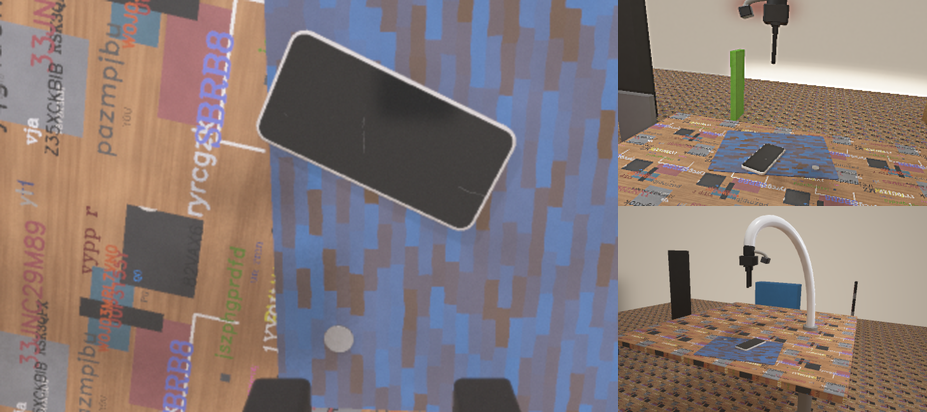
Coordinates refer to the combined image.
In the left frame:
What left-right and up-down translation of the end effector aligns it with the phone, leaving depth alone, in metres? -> Right by 0.000 m / up by 0.011 m.
